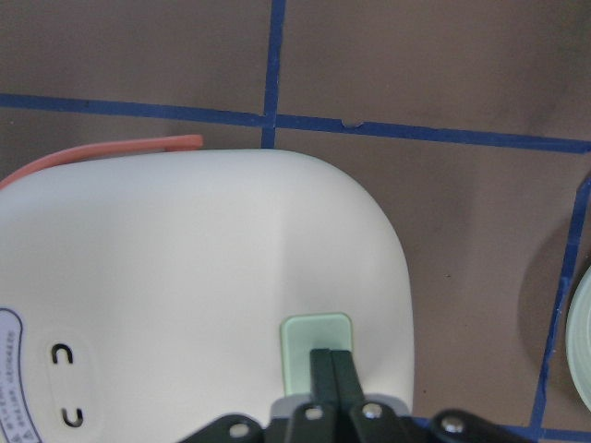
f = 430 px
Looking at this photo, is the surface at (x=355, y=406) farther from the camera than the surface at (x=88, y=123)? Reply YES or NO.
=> NO.
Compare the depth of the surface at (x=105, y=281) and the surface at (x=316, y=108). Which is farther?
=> The surface at (x=316, y=108).
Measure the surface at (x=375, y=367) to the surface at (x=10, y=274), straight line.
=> About 139 mm.
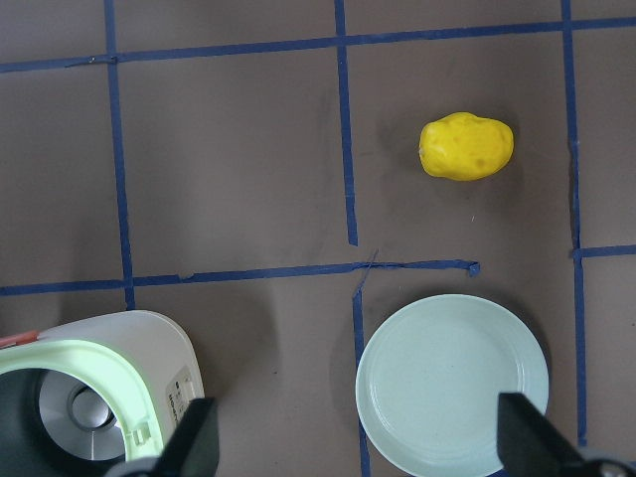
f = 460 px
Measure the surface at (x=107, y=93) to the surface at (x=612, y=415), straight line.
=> About 644 mm.
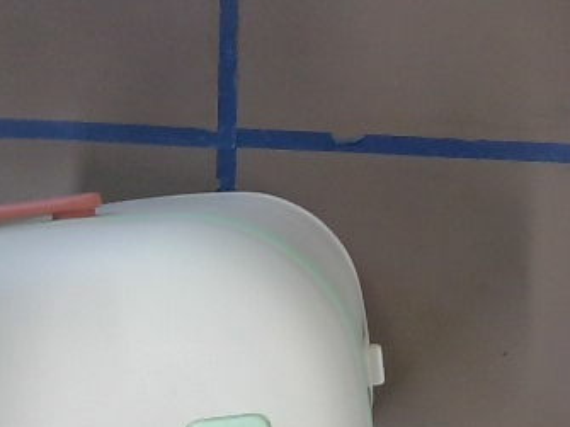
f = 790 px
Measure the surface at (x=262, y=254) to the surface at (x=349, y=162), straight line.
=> About 167 mm.
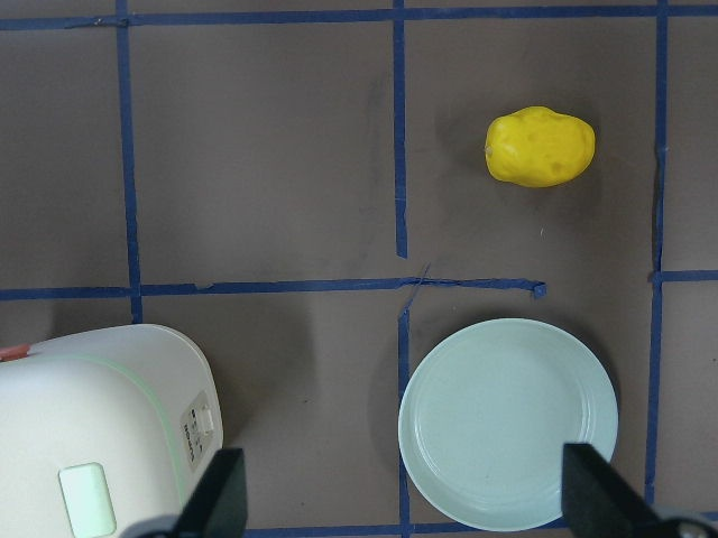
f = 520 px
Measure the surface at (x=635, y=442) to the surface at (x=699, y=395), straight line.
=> About 75 mm.
